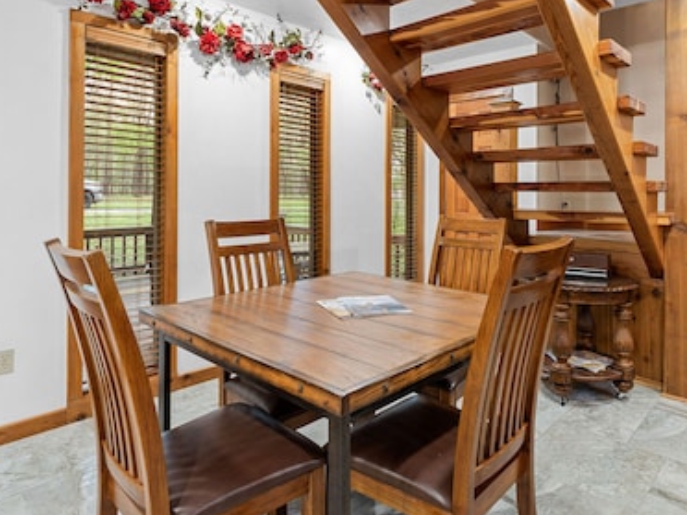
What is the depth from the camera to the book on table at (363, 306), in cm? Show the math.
Edge pixels: (322, 308), (405, 304)
Real size parallel to the image plane: about 31.4 cm
Size in the image = sqrt((405 - 322)^2 + (308 - 304)^2) = 83 px
Focal length: about 500 px
Depth = focal length * real size / size in the image = 500 * 31.4 / 83 = 189.2 cm
